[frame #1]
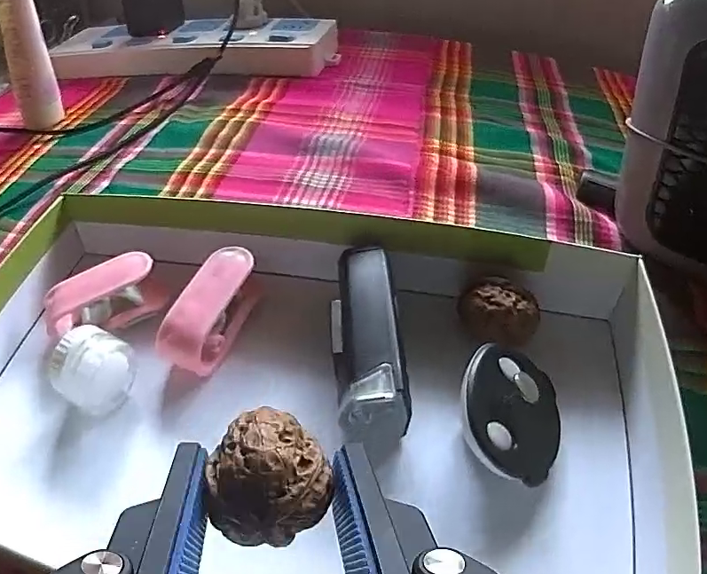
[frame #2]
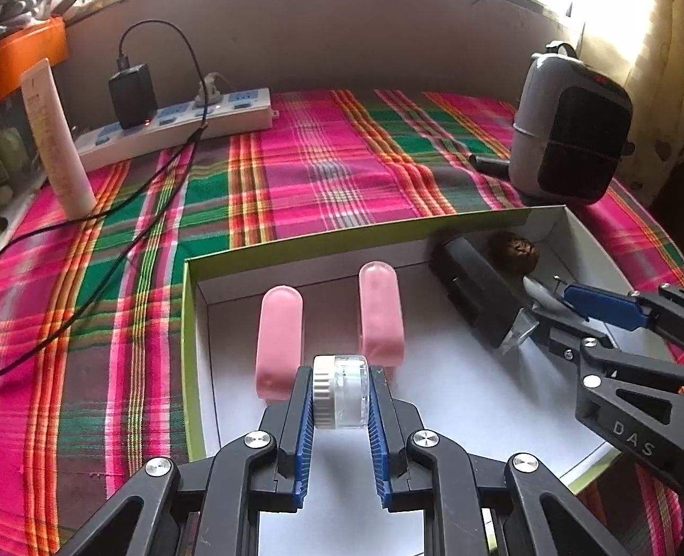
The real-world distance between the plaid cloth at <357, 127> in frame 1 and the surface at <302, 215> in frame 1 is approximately 142 millimetres.
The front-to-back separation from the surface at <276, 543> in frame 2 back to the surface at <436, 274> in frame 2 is 85 millimetres.
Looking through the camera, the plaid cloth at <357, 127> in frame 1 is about 323 millimetres away.
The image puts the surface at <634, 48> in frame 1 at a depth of 465 millimetres.
